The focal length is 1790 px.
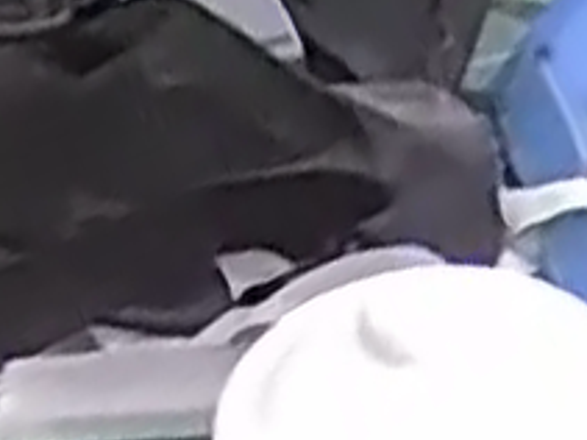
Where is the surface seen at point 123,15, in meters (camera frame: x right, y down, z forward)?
(-0.050, -0.061, 0.540)

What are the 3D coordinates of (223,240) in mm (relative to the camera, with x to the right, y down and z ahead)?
(-19, 6, 513)

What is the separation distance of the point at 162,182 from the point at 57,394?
0.07 meters

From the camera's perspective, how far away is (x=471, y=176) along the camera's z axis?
50.1cm

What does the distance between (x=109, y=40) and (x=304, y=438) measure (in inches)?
8.70

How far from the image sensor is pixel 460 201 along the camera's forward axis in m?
0.50

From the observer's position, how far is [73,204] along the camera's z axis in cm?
50.6

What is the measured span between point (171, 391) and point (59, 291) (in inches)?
1.72

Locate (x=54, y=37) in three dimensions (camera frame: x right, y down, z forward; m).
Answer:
(-0.072, -0.056, 0.557)

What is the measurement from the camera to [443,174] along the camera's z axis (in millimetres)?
503

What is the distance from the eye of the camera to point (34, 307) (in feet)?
1.66

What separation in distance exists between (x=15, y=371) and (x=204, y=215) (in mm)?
66

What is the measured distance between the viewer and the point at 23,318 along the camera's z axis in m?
0.51

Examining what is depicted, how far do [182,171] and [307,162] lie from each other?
0.04 meters

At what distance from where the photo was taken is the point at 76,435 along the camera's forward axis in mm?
487

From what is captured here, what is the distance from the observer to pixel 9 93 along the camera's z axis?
55.8cm

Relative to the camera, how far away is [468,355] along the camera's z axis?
13.40 inches
